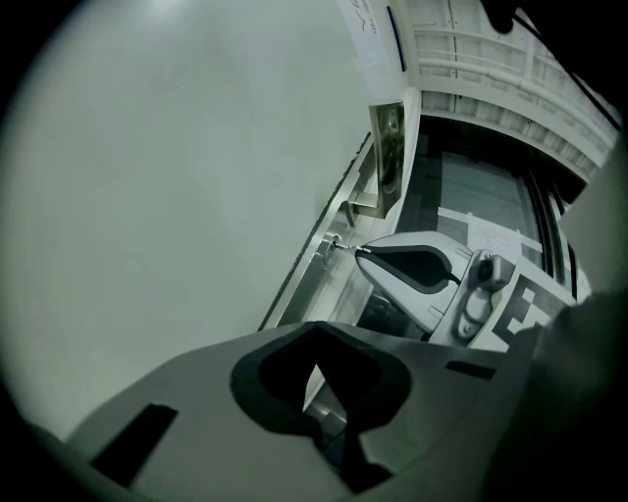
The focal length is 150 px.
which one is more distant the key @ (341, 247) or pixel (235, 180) The key @ (341, 247).
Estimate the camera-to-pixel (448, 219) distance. Approx. 55.7cm.
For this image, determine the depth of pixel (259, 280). Approx. 11.8cm.
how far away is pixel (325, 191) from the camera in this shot Approx. 15.5cm.
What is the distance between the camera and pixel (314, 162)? Approx. 12.6cm.
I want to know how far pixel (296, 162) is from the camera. Approx. 10.9cm.
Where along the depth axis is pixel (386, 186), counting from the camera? Approx. 13.7cm.
